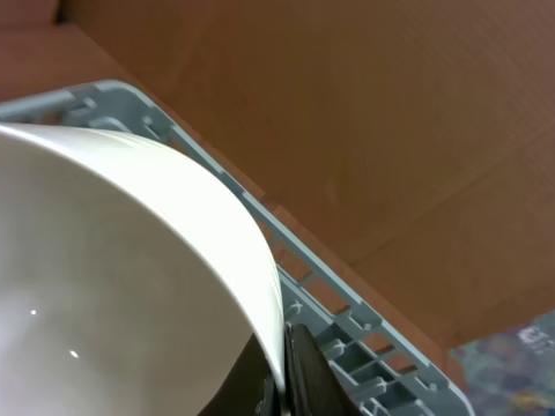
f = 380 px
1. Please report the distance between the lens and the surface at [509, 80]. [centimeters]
38.3
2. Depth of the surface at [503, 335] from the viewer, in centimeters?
54.2
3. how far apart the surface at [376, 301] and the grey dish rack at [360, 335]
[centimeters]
19.1
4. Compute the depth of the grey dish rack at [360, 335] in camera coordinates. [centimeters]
38.4
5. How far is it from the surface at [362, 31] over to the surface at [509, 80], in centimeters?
16.2
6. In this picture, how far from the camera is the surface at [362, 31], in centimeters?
41.0
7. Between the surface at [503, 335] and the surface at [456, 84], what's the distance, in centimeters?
37.5
